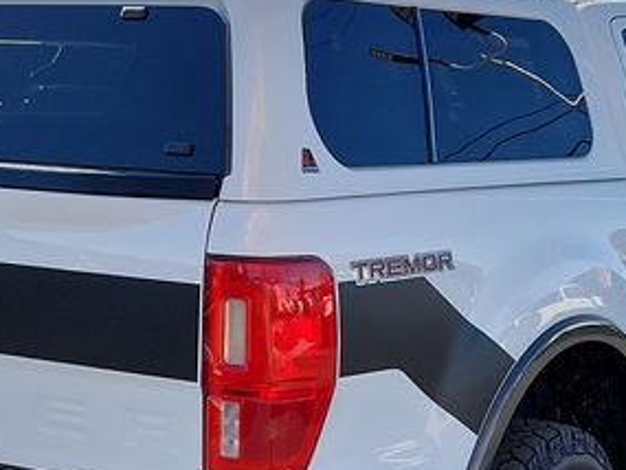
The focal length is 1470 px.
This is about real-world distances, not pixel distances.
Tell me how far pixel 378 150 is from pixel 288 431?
746 millimetres

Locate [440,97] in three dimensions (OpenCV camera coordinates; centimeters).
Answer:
(32, -35, 377)

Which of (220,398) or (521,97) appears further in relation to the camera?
(521,97)

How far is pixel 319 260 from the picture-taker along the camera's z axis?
10.2ft

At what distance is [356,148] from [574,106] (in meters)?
1.13

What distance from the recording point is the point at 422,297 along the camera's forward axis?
3360mm

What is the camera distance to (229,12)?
3.27 meters

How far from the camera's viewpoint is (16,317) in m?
3.32

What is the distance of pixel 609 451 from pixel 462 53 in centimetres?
140

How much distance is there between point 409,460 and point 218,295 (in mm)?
635

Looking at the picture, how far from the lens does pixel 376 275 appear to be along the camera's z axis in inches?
127

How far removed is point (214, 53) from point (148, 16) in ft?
0.79

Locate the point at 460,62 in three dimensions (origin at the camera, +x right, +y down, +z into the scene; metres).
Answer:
(0.39, -0.45, 3.91)

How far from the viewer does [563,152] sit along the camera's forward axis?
416cm

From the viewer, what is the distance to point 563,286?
3.84 metres

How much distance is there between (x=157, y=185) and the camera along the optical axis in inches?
125

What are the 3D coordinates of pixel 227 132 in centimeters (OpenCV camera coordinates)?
(-18, -22, 317)

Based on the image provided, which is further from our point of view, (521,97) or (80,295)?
(521,97)

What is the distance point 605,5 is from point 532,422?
1.42m

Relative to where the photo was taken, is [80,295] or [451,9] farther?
[451,9]

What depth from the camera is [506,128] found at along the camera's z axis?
399 centimetres
